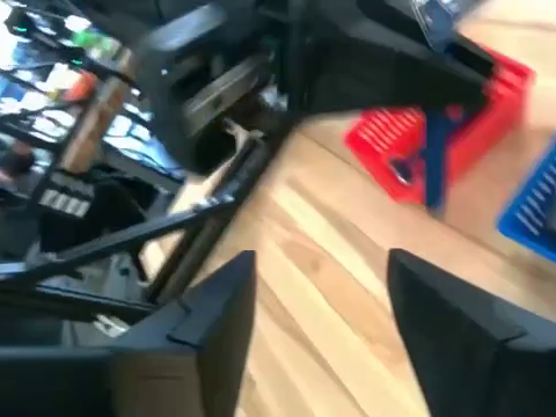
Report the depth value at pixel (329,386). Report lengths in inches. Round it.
15 in
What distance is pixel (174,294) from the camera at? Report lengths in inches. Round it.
24 in
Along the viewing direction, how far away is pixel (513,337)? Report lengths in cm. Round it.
6 cm
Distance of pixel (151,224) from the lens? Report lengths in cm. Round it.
54 cm
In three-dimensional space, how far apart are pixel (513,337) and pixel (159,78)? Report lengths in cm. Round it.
11 cm
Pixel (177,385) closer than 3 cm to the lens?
nope
